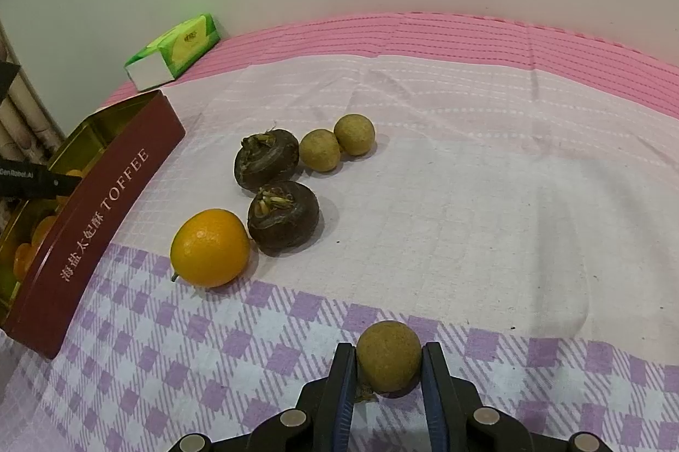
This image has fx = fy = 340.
If the dark fruit located at [266, 157] were shoved straight toward the small brownish fruit located at [387, 349], which way would it slide in the camera's view, right or left? Answer in JSON.
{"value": "right"}
From the camera's view, which side of the small brownish fruit located at [387, 349] should I push, left or right, to slide it toward the dark fruit located at [266, 157]? Answer in JSON.
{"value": "right"}
Suppose the small brownish fruit located at [387, 349] and the dark fruit located at [266, 157] were shifted, keeping their distances from the camera, so it looked straight through both. Which would be at the back, the small brownish fruit located at [387, 349] or the dark fruit located at [266, 157]? Answer in JSON.
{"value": "the dark fruit"}
Suppose the small brownish fruit located at [387, 349] and the dark fruit located at [266, 157] were shifted, keeping their distances from the camera, so it looked straight through both. Which would be in front, the dark fruit located at [266, 157] or the small brownish fruit located at [387, 349]? Answer in JSON.
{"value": "the small brownish fruit"}
